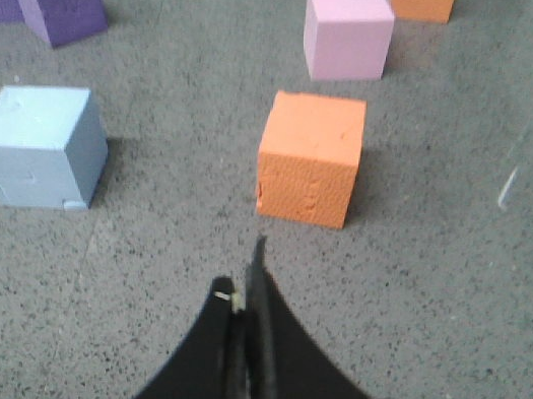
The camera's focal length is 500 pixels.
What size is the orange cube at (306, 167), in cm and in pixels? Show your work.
True size ≈ 8.3 cm
Opposite edges: (297, 220), (320, 96)
Size in pixels = sqrt((320 - 297)^2 + (220 - 96)^2) = 126 px
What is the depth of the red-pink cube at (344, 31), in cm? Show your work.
True size ≈ 7.5 cm
Opposite edges: (305, 31), (392, 31)
Size in pixels = 392 - 305 = 87 px
Depth = focal length * true size / size in pixels = 500 * 7.5 / 87 = 43.1 cm
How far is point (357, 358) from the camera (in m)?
0.27
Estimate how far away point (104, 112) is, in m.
0.41
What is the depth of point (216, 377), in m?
0.07
